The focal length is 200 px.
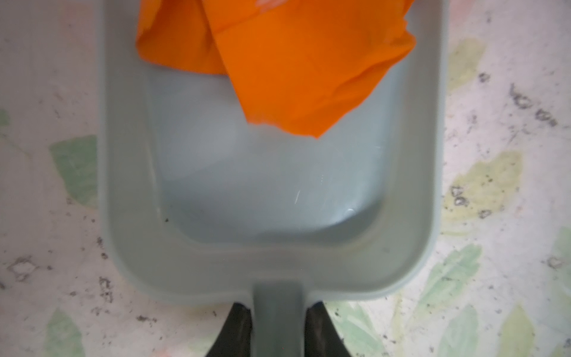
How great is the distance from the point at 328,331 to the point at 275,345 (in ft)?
0.061

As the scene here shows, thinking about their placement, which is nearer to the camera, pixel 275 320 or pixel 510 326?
pixel 275 320

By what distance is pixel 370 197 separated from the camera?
95 millimetres

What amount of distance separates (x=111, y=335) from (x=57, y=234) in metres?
0.052

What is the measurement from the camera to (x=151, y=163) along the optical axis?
8.8 cm

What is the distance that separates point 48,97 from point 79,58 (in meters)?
0.020

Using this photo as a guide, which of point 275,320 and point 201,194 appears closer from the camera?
point 275,320

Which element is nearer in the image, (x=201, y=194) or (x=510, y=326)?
(x=201, y=194)

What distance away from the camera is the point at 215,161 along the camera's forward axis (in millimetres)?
89

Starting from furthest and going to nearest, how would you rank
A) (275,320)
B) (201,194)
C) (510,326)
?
1. (510,326)
2. (201,194)
3. (275,320)

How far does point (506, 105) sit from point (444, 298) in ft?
0.315

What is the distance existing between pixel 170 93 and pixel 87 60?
0.118 ft

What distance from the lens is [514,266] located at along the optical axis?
10.7cm

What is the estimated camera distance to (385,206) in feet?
0.312

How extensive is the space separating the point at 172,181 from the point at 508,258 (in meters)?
0.174

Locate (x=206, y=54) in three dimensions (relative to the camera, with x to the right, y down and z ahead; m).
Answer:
(-0.027, -0.041, 0.075)

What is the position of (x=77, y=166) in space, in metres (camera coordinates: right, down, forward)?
(-0.088, -0.002, 0.087)

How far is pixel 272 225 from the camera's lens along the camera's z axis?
0.094m

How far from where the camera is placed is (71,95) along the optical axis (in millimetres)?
84

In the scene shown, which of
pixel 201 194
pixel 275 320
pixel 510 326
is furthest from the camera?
pixel 510 326

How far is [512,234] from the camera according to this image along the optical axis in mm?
105

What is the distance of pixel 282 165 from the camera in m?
0.091

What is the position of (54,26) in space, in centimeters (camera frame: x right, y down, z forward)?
(-9.1, -5.5, 8.1)
